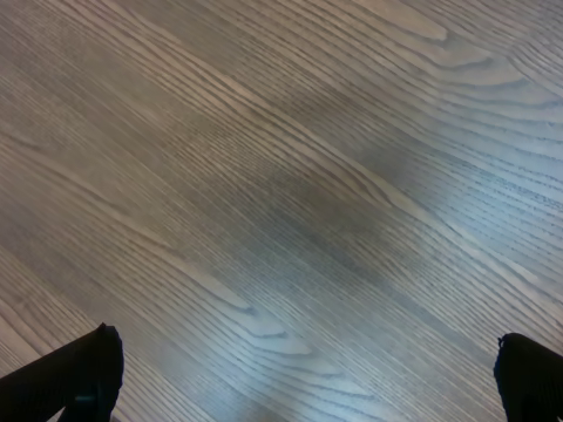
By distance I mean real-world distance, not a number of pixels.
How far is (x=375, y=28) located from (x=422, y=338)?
25.8cm

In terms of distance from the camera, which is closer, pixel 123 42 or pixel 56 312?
pixel 123 42

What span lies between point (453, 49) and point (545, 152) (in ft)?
0.348

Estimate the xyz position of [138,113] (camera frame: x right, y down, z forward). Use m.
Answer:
(-0.133, -0.092, 0.370)

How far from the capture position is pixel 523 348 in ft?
0.261

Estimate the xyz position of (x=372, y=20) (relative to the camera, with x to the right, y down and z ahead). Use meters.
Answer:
(0.073, -0.153, 0.300)

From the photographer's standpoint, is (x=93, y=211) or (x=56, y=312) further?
(x=56, y=312)

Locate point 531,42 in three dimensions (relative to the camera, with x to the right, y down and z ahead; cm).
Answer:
(18.7, -12.6, 26.8)

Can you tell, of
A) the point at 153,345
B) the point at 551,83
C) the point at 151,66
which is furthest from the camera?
the point at 153,345

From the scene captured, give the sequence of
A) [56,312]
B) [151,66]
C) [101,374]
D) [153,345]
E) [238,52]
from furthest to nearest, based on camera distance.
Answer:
[56,312], [153,345], [151,66], [238,52], [101,374]

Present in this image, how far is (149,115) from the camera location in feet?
1.204

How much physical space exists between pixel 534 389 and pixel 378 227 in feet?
0.794

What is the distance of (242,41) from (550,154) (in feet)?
0.875

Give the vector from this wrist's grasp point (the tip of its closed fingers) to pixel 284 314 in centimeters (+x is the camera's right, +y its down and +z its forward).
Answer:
(-0.4, 6.0, 25.2)

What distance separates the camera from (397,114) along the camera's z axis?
0.301 m

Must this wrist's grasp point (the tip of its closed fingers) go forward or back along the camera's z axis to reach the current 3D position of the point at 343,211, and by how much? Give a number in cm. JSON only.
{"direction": "forward", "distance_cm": 22.7}

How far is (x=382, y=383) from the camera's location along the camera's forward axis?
1.069ft

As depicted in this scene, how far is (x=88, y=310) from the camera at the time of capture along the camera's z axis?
409 mm

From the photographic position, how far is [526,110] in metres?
0.273

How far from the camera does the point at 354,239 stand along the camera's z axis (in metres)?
0.321

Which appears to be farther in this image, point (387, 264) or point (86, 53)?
point (86, 53)

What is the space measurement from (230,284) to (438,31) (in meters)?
0.278

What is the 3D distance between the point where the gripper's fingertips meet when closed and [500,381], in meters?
0.048

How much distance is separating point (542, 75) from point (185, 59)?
0.295 metres

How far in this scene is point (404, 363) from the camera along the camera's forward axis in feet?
1.046

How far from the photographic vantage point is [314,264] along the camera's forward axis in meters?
0.333

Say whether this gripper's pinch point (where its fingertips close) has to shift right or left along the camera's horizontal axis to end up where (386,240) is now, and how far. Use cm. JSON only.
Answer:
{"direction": "right", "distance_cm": 8.1}
